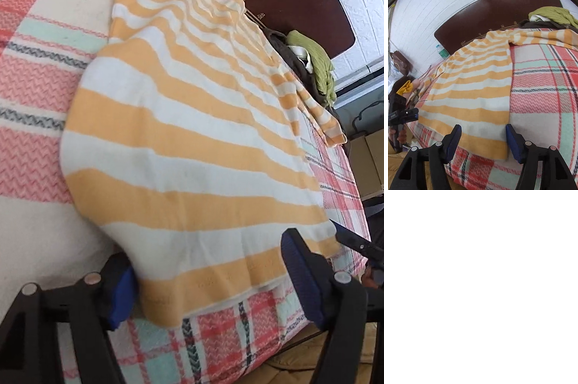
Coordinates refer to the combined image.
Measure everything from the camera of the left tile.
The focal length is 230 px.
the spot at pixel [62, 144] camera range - 103 millimeters
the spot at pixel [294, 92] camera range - 360 millimeters
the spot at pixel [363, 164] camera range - 1119 millimeters
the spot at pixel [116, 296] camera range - 77 millimeters
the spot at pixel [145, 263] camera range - 104 millimeters
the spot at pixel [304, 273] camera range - 90 millimeters
